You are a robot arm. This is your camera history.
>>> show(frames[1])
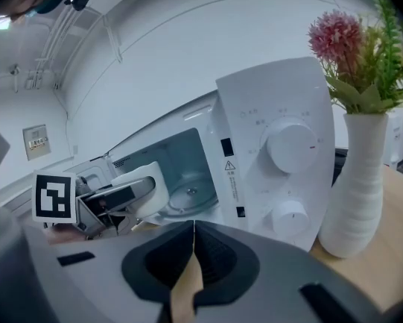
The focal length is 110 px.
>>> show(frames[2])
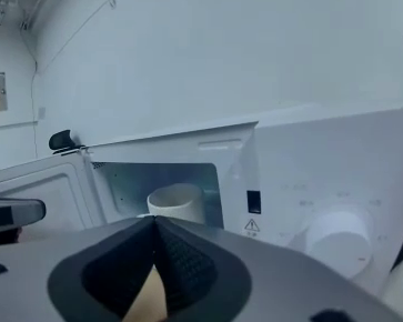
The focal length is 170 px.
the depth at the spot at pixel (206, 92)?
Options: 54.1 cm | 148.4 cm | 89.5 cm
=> 89.5 cm
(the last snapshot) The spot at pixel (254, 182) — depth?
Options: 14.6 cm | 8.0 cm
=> 14.6 cm
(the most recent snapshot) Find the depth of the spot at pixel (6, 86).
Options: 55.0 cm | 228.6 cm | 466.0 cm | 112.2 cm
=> 112.2 cm
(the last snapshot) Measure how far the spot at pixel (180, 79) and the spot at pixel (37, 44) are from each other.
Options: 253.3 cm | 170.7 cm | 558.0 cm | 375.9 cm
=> 253.3 cm
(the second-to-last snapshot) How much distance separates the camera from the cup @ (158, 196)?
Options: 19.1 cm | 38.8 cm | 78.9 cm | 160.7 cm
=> 19.1 cm
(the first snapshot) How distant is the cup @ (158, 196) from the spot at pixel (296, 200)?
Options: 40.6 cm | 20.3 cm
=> 20.3 cm
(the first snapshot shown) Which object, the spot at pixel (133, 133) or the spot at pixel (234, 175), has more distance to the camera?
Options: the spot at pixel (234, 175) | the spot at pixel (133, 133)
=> the spot at pixel (133, 133)
